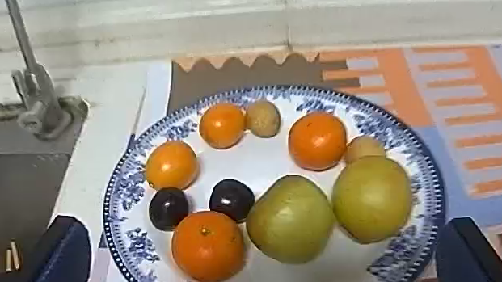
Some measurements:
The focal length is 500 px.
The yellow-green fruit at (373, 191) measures 46 mm across.
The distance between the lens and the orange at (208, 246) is 253 mm.
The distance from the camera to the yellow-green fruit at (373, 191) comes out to 262 mm.
